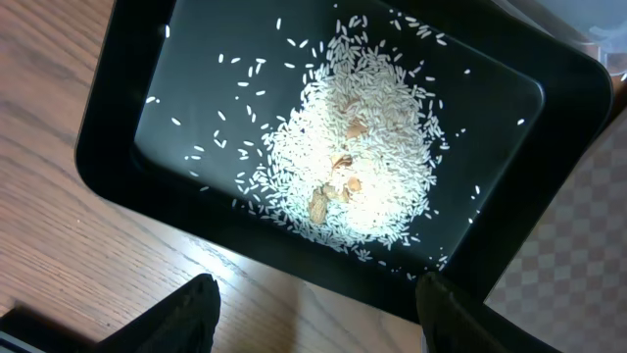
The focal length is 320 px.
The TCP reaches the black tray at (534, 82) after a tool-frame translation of 14.9 centimetres right, 3.6 centimetres up and 15.0 centimetres forward.
